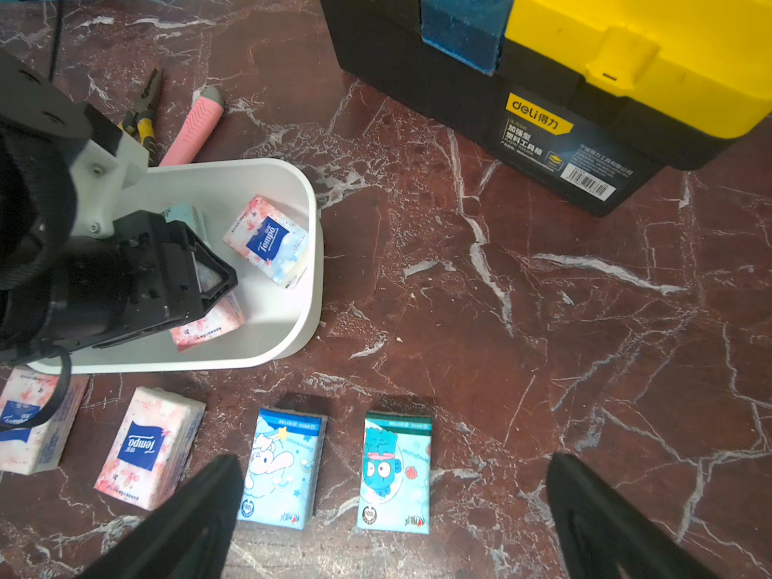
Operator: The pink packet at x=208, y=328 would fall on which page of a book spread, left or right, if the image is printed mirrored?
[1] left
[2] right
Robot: 2
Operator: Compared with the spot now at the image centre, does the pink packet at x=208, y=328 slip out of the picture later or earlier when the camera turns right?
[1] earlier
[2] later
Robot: 1
